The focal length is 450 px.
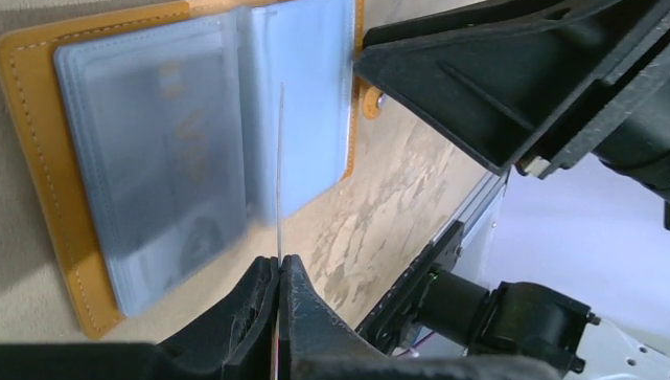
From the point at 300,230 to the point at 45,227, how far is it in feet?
0.47

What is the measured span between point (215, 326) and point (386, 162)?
0.24m

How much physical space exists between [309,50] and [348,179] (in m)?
0.11

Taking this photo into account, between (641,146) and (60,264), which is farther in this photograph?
(641,146)

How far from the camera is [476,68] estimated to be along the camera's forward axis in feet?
0.65

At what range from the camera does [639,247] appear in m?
0.62

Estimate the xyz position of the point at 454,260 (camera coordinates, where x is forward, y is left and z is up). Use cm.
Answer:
(55.0, -14.2, -8.4)

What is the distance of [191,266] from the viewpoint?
169 mm

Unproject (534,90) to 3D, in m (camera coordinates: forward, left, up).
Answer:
(0.195, -0.084, 0.042)

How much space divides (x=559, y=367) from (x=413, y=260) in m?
0.15

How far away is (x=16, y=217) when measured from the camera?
0.385 feet

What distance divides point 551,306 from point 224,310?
1.273 feet

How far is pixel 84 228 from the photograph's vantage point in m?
0.13

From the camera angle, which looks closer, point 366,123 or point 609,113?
point 609,113

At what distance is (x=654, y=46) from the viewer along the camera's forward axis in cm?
17.5

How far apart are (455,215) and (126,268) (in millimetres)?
440

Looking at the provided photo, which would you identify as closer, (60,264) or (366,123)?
(60,264)

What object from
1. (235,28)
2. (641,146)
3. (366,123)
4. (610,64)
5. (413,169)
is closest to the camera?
(235,28)

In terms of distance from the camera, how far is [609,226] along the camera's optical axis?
63.7 cm

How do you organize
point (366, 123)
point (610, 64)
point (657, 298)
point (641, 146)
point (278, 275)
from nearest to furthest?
point (278, 275) → point (610, 64) → point (641, 146) → point (366, 123) → point (657, 298)

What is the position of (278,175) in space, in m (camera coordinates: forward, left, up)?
(0.196, 0.025, 0.006)

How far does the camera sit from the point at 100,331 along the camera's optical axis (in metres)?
0.15

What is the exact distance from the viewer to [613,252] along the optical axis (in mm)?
649
